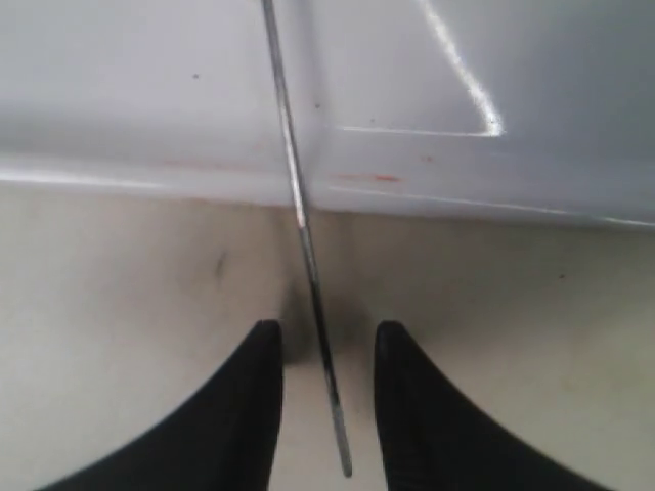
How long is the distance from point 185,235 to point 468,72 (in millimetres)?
81

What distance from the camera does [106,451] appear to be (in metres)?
0.13

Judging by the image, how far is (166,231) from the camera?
0.12 meters

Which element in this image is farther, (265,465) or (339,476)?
(339,476)

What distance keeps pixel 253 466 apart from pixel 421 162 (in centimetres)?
7.9

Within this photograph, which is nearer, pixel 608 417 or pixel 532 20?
pixel 532 20

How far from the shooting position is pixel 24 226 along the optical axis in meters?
0.12

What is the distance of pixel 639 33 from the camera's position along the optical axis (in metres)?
0.13

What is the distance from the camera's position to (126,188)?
0.11m

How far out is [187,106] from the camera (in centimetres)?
11.7

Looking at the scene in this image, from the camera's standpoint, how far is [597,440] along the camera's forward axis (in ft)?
0.50

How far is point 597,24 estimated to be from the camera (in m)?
0.13

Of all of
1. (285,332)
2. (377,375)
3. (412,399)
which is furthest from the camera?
(285,332)

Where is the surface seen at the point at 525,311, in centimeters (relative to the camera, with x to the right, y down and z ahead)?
(5.6, 2.5, 14.1)

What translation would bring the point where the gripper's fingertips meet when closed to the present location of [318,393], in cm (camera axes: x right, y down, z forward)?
(-0.4, 1.4, 1.7)

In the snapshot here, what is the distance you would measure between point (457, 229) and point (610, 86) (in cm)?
5.4

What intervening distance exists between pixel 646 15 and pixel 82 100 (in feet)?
0.46

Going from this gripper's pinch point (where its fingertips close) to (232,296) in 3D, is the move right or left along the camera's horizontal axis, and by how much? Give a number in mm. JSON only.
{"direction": "left", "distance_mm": 25}

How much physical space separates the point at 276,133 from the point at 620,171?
0.302ft

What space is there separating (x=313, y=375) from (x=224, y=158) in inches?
2.48

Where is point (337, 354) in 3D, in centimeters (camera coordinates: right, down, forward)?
(0.3, 3.6, 13.6)

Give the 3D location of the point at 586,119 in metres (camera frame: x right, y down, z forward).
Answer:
(0.068, -0.027, 0.133)

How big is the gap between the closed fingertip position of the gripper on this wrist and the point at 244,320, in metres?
0.03

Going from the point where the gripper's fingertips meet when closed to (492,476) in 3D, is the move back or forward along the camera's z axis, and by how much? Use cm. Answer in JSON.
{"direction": "back", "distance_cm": 5.7}

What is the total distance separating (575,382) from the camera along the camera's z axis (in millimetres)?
147

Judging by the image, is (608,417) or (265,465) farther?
(608,417)

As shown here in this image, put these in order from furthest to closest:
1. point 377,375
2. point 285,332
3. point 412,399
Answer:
1. point 285,332
2. point 377,375
3. point 412,399
